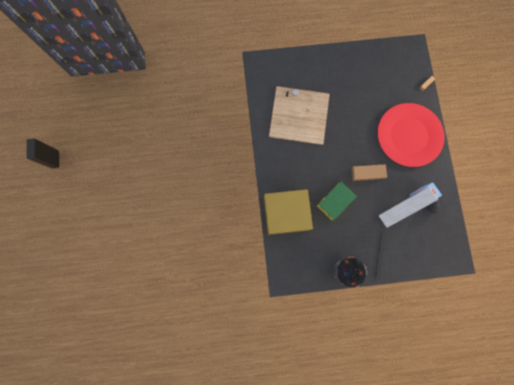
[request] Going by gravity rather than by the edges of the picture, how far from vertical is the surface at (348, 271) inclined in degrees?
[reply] 90
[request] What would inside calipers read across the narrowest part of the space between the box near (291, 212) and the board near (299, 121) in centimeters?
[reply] 18.7
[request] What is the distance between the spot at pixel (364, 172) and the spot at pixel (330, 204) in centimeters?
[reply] 17.1
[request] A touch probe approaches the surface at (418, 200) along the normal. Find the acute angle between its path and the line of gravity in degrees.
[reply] 29
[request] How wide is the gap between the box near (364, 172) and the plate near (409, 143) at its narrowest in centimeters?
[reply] 3.4
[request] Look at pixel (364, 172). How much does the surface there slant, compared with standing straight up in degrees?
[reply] 90
